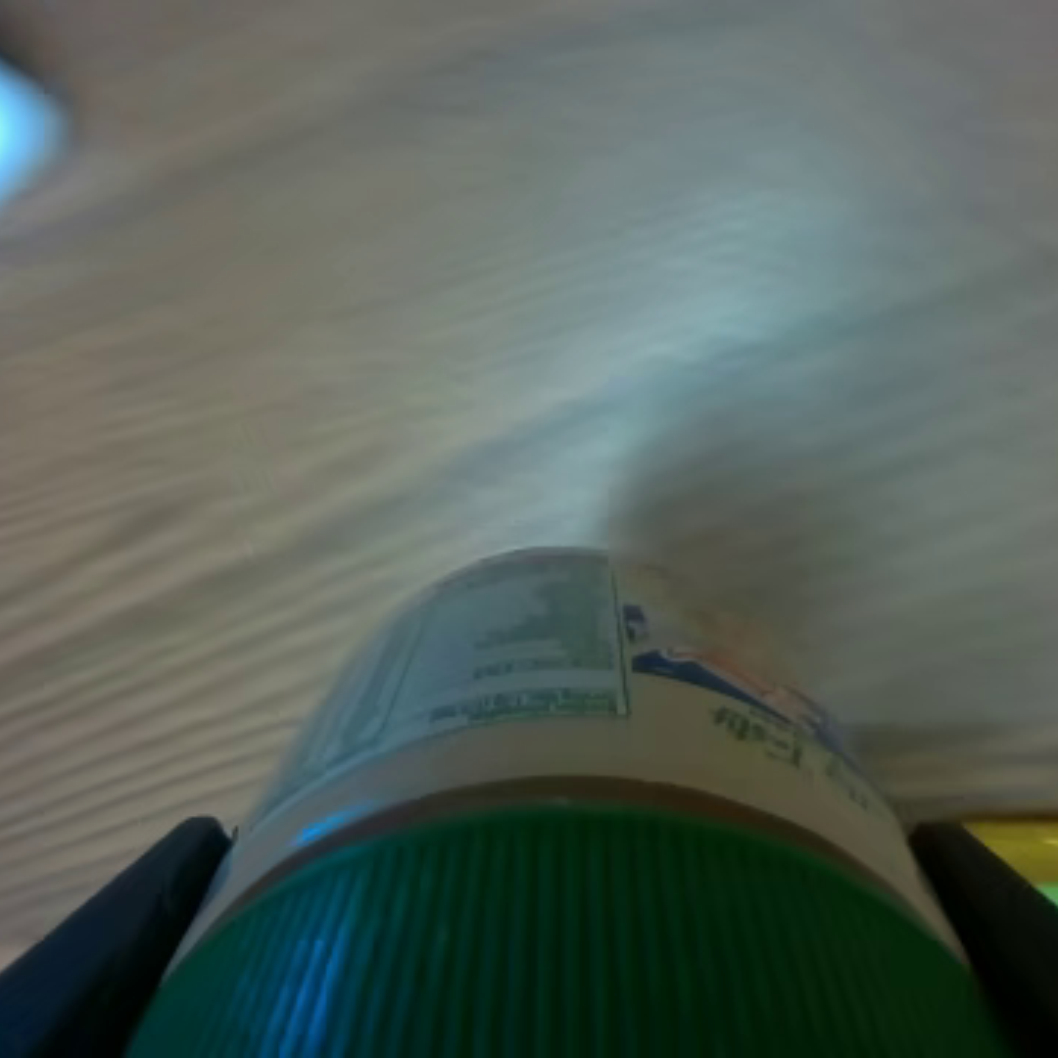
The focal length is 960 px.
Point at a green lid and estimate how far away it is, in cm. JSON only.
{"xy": [559, 927], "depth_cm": 5.8}
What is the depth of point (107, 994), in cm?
6.8
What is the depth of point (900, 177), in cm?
25.5
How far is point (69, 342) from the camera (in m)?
0.291
